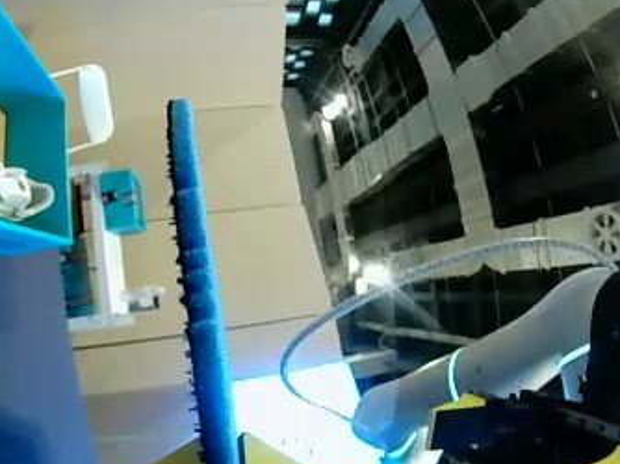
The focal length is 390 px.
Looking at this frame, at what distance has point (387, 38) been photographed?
212.61 inches

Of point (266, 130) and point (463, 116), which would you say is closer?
point (266, 130)

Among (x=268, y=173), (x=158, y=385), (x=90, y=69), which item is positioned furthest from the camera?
(x=268, y=173)

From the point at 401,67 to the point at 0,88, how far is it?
5.736m

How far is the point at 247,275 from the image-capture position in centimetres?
235.2

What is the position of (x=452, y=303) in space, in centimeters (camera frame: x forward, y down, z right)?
(534.6, 95.5, 207.4)

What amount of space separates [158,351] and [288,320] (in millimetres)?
794

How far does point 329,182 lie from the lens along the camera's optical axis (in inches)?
282.16

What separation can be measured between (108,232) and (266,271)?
100.3 cm

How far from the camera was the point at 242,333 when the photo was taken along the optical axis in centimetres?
220.6

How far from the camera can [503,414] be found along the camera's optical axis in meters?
0.182

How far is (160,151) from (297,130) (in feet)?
16.377

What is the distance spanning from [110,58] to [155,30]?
13.82 inches

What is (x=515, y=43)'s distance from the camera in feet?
12.010

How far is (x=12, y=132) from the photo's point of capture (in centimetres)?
59.1

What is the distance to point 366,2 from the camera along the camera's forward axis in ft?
18.149

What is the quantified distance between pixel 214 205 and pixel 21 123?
1.864m

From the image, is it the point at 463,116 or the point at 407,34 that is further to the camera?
the point at 407,34

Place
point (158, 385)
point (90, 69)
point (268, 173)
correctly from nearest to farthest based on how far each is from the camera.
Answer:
point (90, 69) < point (158, 385) < point (268, 173)

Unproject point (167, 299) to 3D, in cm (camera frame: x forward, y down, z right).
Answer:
(216.2, 39.1, -82.6)

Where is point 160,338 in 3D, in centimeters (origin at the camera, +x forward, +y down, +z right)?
(207.3, 60.9, -85.0)

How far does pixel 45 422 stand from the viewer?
0.582 meters

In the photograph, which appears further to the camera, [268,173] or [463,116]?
[463,116]
